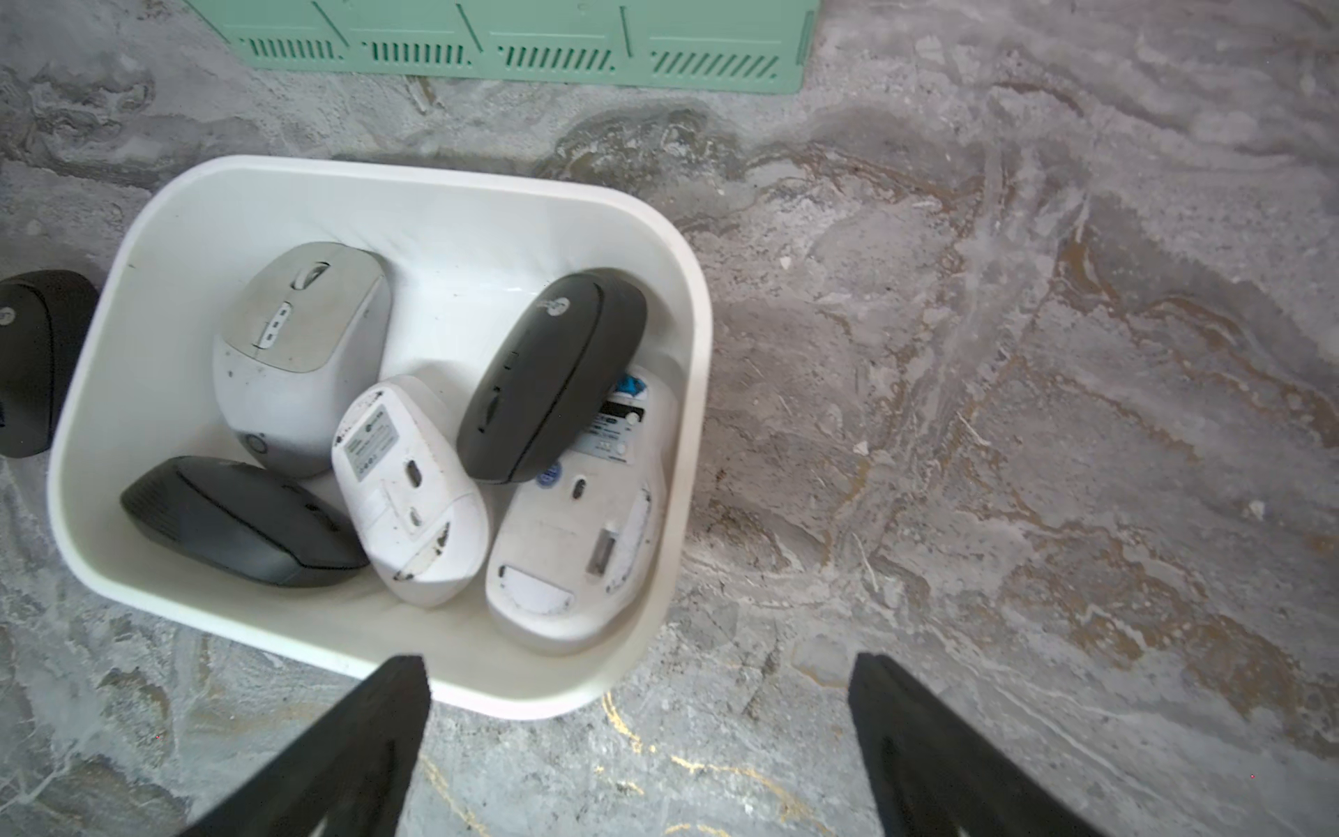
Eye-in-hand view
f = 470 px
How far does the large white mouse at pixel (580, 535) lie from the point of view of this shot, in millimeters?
about 174 mm
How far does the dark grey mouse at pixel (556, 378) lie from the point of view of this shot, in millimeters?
about 173 mm
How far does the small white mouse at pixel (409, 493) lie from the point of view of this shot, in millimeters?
about 192 mm
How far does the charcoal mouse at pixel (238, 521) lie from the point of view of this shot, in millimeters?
about 176 mm
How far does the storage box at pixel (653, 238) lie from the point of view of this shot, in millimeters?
about 165 mm
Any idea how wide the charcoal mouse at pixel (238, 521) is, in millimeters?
about 42 mm
